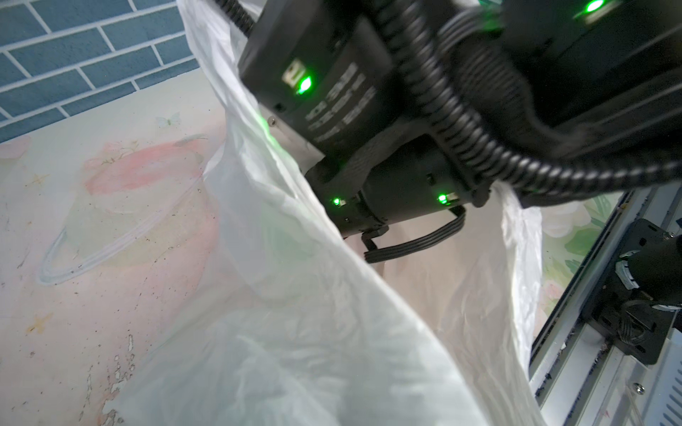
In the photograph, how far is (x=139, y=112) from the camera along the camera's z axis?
427 millimetres

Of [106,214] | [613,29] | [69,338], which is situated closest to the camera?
[613,29]

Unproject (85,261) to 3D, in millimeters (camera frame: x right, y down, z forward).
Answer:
(-311, 33, 300)

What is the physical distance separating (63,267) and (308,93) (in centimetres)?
39.8

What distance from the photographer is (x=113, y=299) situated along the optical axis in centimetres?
28.0

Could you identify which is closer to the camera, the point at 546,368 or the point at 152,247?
the point at 546,368

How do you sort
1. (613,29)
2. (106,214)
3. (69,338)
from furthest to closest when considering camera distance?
1. (106,214)
2. (69,338)
3. (613,29)

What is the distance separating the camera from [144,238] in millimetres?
317

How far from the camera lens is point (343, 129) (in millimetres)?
93

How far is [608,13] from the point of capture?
0.209 ft

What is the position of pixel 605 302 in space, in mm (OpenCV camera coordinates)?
(330, 78, 288)

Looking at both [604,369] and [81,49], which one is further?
[81,49]

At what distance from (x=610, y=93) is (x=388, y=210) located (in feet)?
0.256

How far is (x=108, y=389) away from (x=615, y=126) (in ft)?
1.280

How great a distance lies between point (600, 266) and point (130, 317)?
58.6cm

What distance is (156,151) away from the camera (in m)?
0.387

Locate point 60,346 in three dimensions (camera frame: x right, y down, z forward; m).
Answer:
(-0.293, 0.113, 0.256)

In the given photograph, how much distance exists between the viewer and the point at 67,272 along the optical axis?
293mm

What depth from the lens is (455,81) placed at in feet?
0.224

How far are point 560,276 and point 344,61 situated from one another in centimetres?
39.4

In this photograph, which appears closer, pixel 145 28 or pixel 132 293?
pixel 132 293

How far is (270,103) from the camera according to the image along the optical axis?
0.280ft
